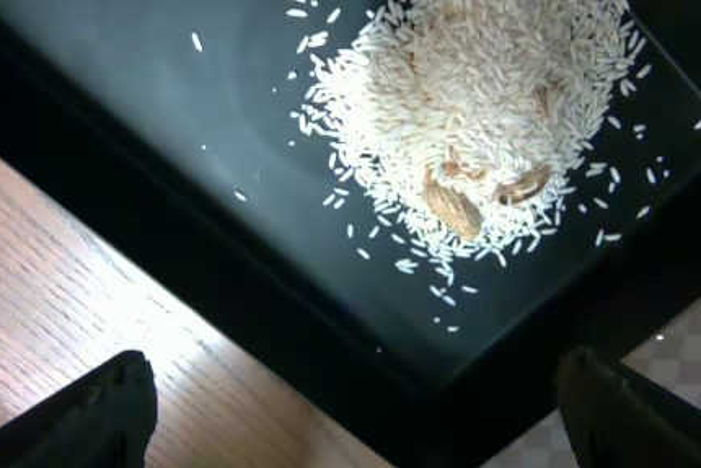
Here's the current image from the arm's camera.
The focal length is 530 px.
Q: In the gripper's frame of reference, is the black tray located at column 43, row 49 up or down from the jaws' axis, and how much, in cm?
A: The gripper's vertical error to the black tray located at column 43, row 49, expressed in its own frame, is 3.4 centimeters up.
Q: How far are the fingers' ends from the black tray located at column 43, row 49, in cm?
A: The distance separating the black tray located at column 43, row 49 from the fingertips is 17.2 centimeters.
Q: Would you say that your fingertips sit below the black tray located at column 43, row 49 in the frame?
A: Yes.
